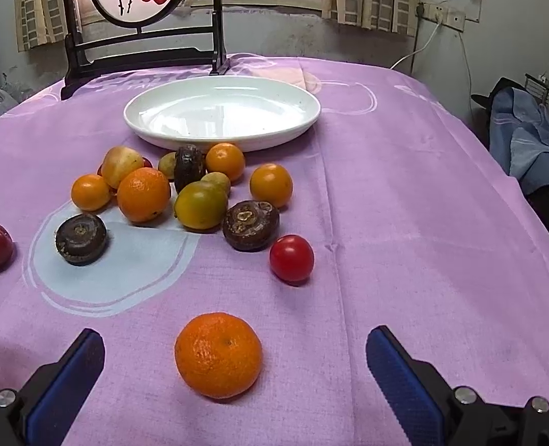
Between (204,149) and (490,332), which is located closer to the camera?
(490,332)

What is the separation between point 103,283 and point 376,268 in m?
0.194

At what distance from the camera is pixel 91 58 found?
1.082 meters

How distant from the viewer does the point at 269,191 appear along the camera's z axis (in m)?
0.251

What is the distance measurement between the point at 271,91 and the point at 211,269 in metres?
0.344

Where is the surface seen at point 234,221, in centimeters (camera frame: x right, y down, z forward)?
(-2.9, -0.1, 22.5)

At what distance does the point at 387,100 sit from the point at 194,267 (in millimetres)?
439

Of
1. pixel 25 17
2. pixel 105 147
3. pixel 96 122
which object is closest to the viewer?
pixel 105 147

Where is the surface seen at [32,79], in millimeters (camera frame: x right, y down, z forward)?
(-1171, -752, 1096)

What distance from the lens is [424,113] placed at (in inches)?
18.13

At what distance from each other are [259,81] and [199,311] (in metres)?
0.404

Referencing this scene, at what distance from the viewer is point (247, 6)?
982mm

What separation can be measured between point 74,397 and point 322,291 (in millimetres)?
158

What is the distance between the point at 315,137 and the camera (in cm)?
36.7

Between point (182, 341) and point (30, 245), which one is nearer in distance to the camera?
point (182, 341)

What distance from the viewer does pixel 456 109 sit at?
115.3cm

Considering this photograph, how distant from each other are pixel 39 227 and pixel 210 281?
179 mm

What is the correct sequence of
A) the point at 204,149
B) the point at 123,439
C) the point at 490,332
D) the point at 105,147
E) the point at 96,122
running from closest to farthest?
the point at 123,439, the point at 490,332, the point at 204,149, the point at 105,147, the point at 96,122

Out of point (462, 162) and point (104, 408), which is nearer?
point (104, 408)

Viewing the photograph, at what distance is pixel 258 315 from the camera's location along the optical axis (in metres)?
0.184

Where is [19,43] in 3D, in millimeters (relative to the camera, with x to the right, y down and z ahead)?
(-1061, -815, 843)

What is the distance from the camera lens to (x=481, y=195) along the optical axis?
0.305 metres

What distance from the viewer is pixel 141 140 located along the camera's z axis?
1.154ft
